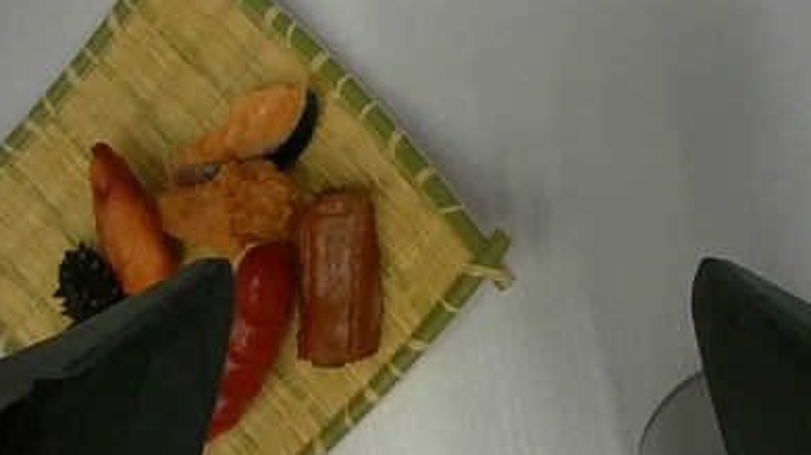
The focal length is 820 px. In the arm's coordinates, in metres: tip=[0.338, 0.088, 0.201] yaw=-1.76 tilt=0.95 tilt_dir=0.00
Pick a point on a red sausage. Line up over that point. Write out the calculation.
Red sausage: pixel (265, 277)
Where the gripper would land: (582, 247)
Gap right in the picture: about -0.126 m
Gap up in the picture: about -0.012 m
Picture right, in the arm's axes = (cos(yaw), sin(yaw)) = (cos(-1.76), sin(-1.76)) = (-0.188, -0.982)
Picture up, in the arm's axes = (-sin(yaw), cos(yaw)) = (0.982, -0.188)
Move = gap right * picture right + gap up * picture up = -0.126 * (-0.188, -0.982) + (-0.012) * (0.982, -0.188) = (0.012, 0.126) m
New position = tip + move = (0.338, 0.088) + (0.012, 0.126) = (0.350, 0.214) m
Distance to move = sqrt(0.012^2 + 0.126^2) = 0.127 m
Lined up already (within 0.02 m)? 0.127 >= 0.02, so no
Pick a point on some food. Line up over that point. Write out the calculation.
Food: pixel (339, 237)
Where the gripper would land: (582, 247)
Gap right in the picture: about -0.094 m
Gap up in the picture: about 0.004 m
Picture right, in the arm's axes = (cos(yaw), sin(yaw)) = (cos(-1.76), sin(-1.76)) = (-0.188, -0.982)
Picture up, in the arm's axes = (-sin(yaw), cos(yaw)) = (0.982, -0.188)
Move = gap right * picture right + gap up * picture up = -0.094 * (-0.188, -0.982) + 0.004 * (0.982, -0.188) = (0.022, 0.092) m
New position = tip + move = (0.338, 0.088) + (0.022, 0.092) = (0.360, 0.180) m
Distance to move = sqrt(0.022^2 + 0.092^2) = 0.095 m
Lined up already (within 0.02 m)? 0.095 >= 0.02, so no
